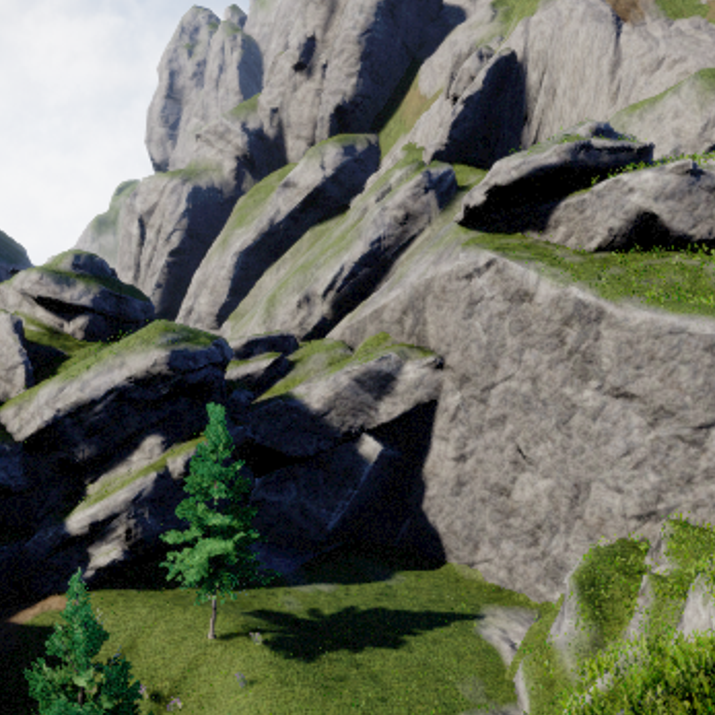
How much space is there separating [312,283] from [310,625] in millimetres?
26783

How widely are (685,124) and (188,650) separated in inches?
1768

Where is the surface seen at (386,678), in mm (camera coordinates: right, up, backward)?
(1176, -13400, -26297)

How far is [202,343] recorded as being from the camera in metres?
32.9

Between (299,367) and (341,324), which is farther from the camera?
(341,324)

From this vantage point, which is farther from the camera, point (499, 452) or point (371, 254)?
point (371, 254)

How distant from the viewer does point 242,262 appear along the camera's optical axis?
66.5m

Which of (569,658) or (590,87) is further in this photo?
(590,87)

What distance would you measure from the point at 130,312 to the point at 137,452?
42.3ft

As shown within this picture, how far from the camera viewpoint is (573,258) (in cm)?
3680

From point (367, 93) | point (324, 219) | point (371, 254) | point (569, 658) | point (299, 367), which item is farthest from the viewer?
point (367, 93)

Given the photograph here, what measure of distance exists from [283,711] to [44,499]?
17.8 m

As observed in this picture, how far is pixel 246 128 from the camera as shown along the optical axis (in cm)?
7576

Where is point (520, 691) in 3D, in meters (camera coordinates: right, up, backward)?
(5.86, -12.18, -23.55)

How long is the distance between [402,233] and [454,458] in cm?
2006

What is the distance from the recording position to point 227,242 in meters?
67.3

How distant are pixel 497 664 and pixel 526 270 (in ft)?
62.4

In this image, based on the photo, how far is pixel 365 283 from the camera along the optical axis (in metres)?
51.2

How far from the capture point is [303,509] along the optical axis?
128ft

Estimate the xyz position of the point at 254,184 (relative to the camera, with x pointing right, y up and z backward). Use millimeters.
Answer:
(-12067, 19081, -76706)

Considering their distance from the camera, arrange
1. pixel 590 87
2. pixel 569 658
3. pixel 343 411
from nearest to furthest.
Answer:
1. pixel 569 658
2. pixel 343 411
3. pixel 590 87

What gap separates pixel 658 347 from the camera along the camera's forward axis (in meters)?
29.8

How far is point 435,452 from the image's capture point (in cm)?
4025
